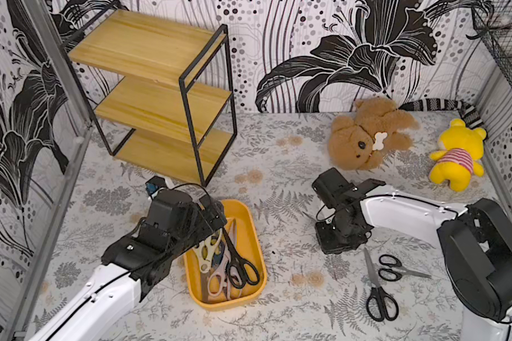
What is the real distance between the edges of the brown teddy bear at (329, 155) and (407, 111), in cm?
23.1
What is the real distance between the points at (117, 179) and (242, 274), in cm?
44.0
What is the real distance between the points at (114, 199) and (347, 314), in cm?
63.0
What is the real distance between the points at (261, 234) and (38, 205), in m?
0.566
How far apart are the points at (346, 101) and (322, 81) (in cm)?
11.0
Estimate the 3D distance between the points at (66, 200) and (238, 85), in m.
0.564
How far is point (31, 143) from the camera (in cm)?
100.0
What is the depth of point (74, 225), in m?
1.011
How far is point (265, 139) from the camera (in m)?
1.177
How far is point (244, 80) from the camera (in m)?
1.187
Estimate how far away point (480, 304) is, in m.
0.512
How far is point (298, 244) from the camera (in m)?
0.969
